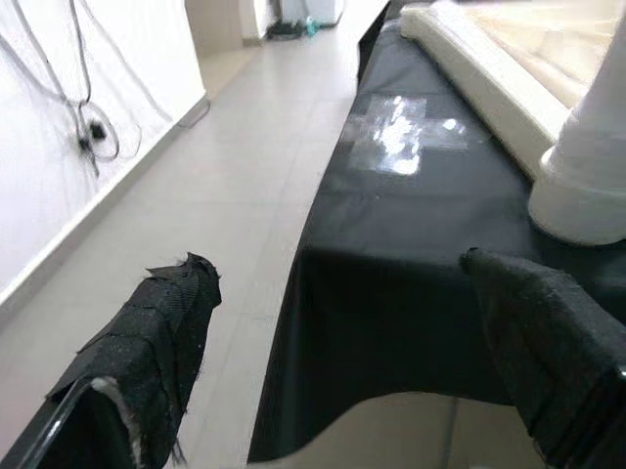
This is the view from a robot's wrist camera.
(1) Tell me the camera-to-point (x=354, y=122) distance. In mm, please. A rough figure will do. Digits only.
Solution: 384
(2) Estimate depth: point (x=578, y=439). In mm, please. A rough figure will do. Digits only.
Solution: 64
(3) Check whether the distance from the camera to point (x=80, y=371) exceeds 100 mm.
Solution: no
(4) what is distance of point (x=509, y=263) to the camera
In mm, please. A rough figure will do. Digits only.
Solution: 90
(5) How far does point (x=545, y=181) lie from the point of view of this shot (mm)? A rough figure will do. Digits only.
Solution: 229
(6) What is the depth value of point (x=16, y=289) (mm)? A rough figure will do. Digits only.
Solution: 1184
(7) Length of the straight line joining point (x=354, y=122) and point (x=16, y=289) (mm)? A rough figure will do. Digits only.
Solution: 1260
